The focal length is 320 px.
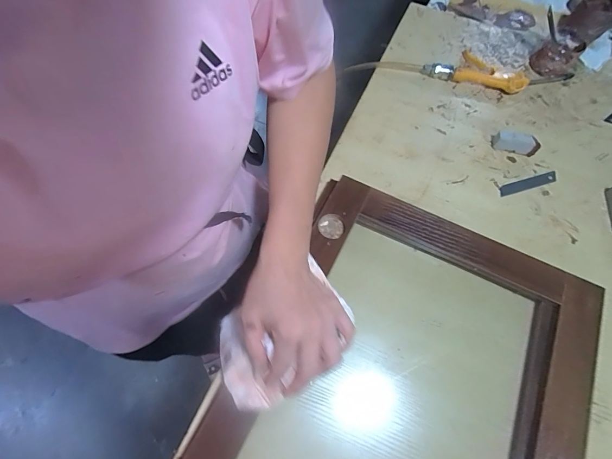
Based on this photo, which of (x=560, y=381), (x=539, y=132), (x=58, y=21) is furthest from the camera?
(x=539, y=132)

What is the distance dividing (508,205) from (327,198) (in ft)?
0.894

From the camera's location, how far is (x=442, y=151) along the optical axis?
20.22 inches

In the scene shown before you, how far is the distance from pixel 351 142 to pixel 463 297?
0.278 m

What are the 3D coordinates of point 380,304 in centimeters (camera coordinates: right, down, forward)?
(9.5, 9.6, 41.1)

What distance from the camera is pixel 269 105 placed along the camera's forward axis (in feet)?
1.186

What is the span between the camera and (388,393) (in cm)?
36.7

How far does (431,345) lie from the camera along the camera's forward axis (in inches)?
15.21

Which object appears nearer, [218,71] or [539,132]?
[218,71]

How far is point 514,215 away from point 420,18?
0.449 metres

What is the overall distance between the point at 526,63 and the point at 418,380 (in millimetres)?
605

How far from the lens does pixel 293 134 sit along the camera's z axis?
13.56 inches

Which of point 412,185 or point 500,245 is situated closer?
point 500,245

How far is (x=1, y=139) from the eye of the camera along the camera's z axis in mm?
156

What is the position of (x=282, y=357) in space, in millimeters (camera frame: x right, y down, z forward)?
(-21, 116, 291)

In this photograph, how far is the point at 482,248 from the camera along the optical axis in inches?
16.24

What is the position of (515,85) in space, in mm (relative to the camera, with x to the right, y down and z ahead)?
(358, -245, 550)

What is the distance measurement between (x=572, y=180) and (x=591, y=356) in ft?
0.886

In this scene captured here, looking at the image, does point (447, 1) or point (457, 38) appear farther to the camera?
point (447, 1)

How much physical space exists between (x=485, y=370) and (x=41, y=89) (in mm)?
460

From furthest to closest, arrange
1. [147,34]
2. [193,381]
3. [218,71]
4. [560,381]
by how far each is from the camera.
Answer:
[193,381], [560,381], [218,71], [147,34]

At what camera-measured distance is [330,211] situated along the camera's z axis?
0.425 m

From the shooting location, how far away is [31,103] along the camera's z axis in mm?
158
